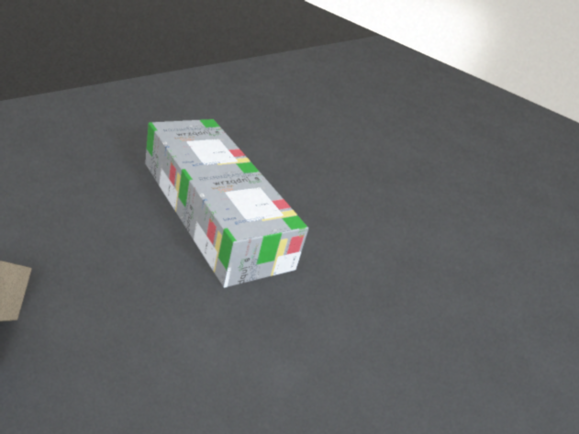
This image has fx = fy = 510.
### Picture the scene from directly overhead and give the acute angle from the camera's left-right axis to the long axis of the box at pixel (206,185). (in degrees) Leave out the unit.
59

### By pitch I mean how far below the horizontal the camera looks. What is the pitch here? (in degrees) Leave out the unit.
35

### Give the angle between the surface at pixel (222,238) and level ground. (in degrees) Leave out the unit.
90

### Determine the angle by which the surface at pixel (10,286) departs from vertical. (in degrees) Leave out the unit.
0

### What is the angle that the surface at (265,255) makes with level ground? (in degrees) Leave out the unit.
90

